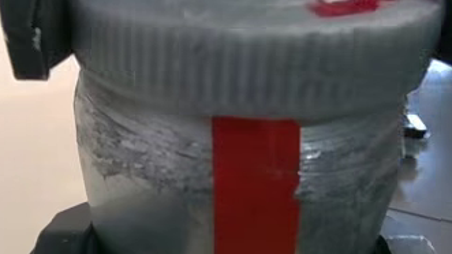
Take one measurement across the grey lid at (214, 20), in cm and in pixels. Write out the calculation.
Actual size ≈ 4.2 cm
Edges: (73, 15), (438, 28)
Apparent size = √((438 - 73)² + (28 - 15)²) = 365 px
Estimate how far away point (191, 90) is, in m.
0.056
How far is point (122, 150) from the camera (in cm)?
6.4
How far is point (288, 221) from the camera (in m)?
0.062
